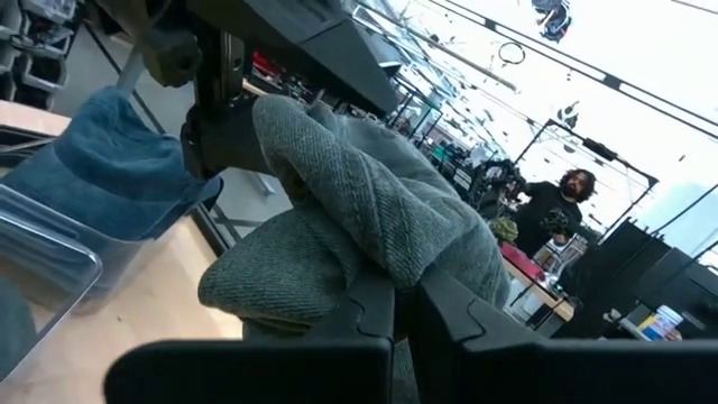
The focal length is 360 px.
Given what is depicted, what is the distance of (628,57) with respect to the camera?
3624 mm

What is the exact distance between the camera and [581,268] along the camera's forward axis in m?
2.648

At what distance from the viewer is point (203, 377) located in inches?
1.37

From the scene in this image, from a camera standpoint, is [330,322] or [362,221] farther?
[362,221]

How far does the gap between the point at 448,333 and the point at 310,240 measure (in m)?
0.057

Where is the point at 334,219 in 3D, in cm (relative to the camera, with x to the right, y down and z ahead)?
(-0.7, 0.4, 10.4)

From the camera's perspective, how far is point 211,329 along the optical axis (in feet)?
1.450

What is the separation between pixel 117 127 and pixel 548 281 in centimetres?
282.3

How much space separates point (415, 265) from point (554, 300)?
8.575ft

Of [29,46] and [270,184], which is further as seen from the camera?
[270,184]

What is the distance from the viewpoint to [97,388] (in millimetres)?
312

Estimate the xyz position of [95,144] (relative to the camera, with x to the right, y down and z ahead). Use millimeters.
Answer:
(-277, -63, 377)

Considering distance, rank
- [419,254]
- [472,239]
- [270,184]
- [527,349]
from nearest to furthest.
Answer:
[527,349]
[419,254]
[472,239]
[270,184]

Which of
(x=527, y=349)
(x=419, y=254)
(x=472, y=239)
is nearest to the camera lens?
(x=527, y=349)

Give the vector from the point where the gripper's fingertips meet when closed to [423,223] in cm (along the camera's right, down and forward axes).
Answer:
(0.6, -1.3, -1.2)

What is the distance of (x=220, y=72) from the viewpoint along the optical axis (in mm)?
177

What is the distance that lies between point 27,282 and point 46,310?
0.103ft

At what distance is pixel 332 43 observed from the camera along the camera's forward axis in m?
0.128

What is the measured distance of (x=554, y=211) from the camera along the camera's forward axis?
9.437 ft

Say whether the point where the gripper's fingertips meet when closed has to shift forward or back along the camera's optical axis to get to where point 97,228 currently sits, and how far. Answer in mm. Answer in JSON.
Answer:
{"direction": "forward", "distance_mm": 247}

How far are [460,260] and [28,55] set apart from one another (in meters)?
2.343

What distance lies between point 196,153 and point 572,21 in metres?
4.786

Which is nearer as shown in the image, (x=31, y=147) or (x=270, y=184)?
(x=31, y=147)

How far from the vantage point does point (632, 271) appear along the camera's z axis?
93.89 inches

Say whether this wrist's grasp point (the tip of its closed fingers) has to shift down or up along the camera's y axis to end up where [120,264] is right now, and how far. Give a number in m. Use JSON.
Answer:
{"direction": "down", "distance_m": 0.039}

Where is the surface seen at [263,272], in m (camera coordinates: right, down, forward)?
(-0.028, 0.020, 0.104)

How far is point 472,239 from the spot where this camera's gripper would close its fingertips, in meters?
0.029
